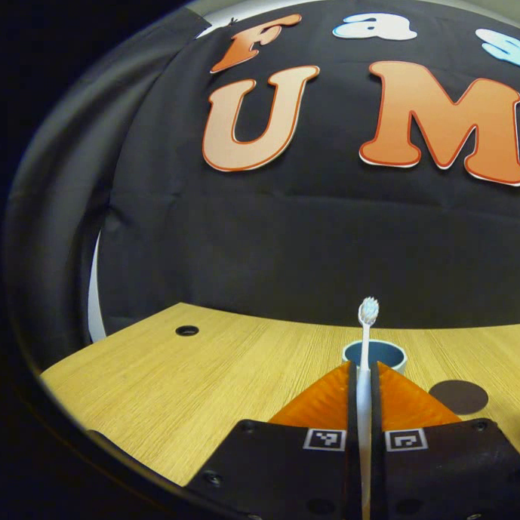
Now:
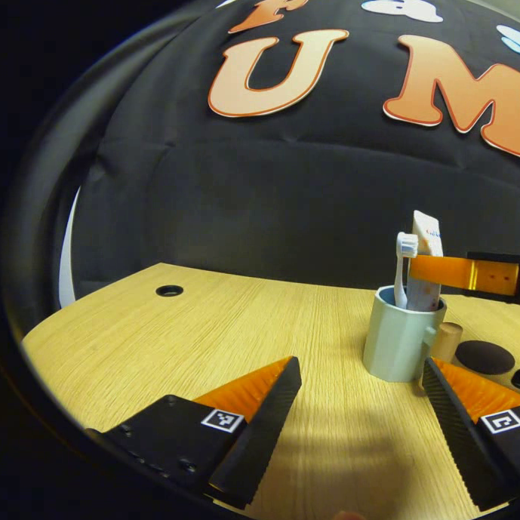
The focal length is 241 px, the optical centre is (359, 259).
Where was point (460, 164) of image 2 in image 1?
[445, 203]
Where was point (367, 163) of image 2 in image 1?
[351, 212]
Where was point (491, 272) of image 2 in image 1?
moved
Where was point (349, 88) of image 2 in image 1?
[326, 134]
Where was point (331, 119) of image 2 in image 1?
[314, 171]
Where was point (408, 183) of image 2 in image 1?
[395, 230]
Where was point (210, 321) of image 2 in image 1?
[218, 359]
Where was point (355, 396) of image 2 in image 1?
hidden
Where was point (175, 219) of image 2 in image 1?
[189, 265]
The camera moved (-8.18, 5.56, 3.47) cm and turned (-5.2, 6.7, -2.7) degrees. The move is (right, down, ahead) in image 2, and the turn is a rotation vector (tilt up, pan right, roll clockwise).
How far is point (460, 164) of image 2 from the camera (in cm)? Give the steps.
Same point in image 1: (445, 203)
Lens distortion: too large to triangulate
Depth ≈ 44.5 cm
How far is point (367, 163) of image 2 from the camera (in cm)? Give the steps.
Same point in image 1: (351, 212)
Lens distortion: too large to triangulate
Depth ≈ 43.5 cm
